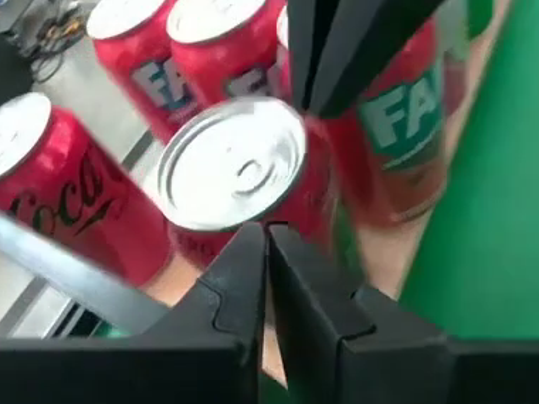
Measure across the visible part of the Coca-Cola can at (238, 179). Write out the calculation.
True span: about 5.8 cm
Endpoints: (157, 189), (329, 168)
Apparent span = sqrt((329 - 157)^2 + (189 - 168)^2) = 173 px
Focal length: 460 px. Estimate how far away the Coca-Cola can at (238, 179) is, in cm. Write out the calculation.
Depth = focal length * true span / apparent span = 460 * 5.8 / 173 = 15.4 cm
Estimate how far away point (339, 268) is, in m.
0.08
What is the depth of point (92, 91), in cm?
223.2
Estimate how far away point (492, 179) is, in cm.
28.9
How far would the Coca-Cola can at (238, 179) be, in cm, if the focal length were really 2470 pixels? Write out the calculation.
Depth = focal length * true span / apparent span = 2470 * 5.8 / 173 = 82.8 cm
